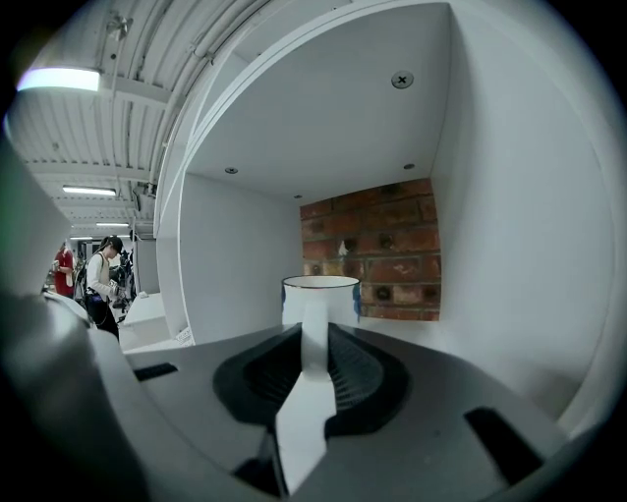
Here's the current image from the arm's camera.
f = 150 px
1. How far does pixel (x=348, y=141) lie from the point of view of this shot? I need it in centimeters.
It's 12.5 cm away.
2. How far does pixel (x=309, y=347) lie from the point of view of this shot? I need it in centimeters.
It's 9.5 cm away.
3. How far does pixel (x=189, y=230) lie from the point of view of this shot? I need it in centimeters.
It's 14.2 cm away.
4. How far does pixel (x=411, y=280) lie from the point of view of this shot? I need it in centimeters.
It's 28.0 cm away.
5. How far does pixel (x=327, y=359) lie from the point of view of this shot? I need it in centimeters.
It's 9.3 cm away.
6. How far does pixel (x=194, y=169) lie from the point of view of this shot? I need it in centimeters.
It's 13.4 cm away.
